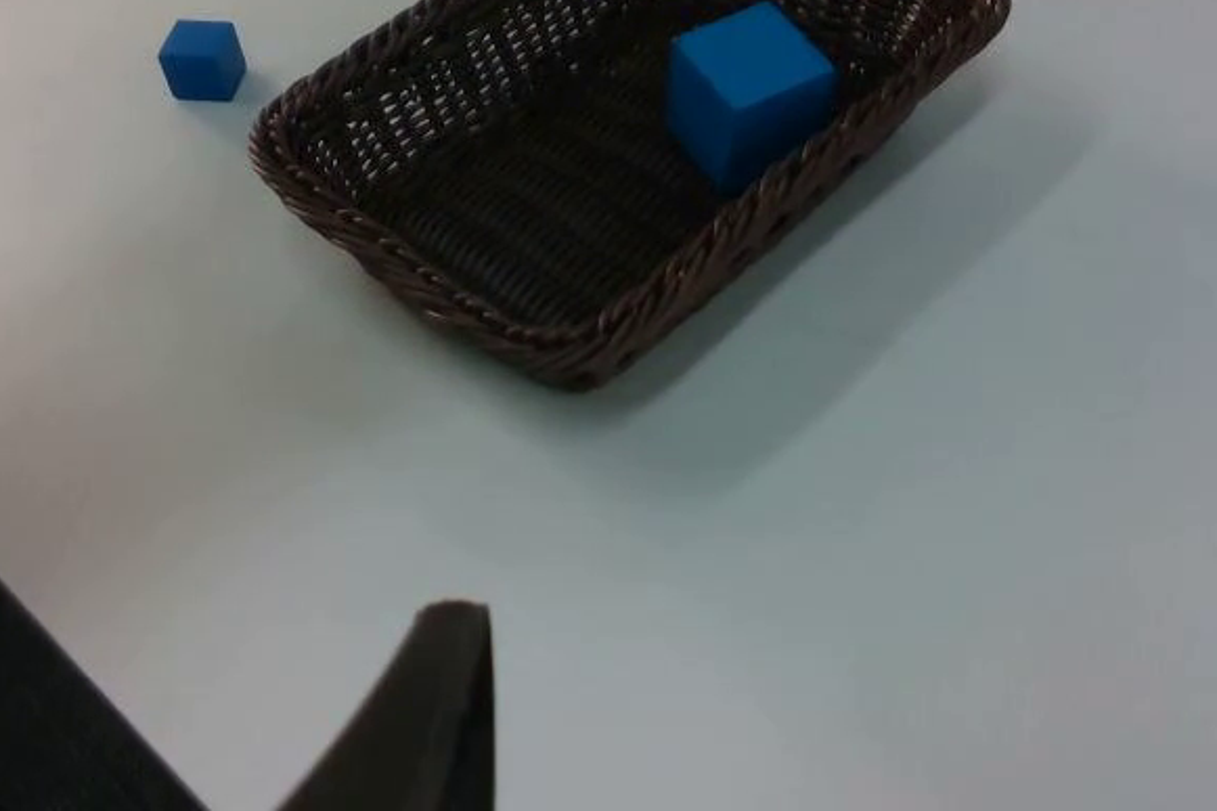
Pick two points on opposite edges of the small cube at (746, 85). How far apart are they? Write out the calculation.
Real span ≈ 6.8 cm
Edges: (679, 138), (808, 38)
Apparent span = √((808 − 679)² + (138 − 38)²) = 163 px
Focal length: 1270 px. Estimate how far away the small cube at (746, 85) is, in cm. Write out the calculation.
Depth = focal length × real span / apparent span = 1270 × 6.8 / 163 = 53.0 cm
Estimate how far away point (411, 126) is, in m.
0.558
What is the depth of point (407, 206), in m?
0.557
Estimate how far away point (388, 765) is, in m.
0.084
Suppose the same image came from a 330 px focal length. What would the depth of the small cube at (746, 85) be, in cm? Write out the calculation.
Depth = focal length × real span / apparent span = 330 × 6.8 / 163 = 13.8 cm
